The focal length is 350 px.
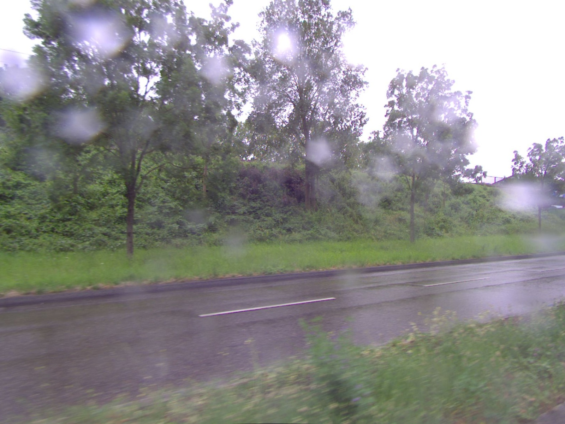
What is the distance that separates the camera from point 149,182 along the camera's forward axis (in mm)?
20250

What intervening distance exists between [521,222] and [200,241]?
3022 cm

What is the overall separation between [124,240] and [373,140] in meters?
11.9

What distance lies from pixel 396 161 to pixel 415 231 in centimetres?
561

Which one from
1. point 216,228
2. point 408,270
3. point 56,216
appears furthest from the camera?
point 216,228

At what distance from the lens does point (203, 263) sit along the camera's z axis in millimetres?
10422

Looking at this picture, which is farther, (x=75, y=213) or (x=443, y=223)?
(x=443, y=223)

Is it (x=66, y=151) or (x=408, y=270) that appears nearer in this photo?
(x=66, y=151)

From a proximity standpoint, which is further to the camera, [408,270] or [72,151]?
[408,270]

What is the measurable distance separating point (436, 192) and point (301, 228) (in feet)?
67.2

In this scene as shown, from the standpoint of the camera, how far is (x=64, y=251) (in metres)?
12.8

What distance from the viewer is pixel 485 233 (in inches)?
1030

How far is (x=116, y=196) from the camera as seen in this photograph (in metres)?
17.7

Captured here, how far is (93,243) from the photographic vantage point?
13701 millimetres

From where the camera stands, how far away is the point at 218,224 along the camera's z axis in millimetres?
18950

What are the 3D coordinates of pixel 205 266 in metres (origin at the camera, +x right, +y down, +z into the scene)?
(-2.21, 1.51, 9.91)

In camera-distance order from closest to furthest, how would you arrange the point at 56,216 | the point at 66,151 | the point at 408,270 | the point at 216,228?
the point at 66,151, the point at 408,270, the point at 56,216, the point at 216,228

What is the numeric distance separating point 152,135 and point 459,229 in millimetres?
23519

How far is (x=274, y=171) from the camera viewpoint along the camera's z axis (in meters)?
25.7

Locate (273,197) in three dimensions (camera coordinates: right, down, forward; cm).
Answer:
(-61, -95, 2373)

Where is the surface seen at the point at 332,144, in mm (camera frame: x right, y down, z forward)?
(3444, -4513, 24315)

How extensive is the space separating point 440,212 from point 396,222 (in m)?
5.90

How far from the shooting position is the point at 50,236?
13.6 meters
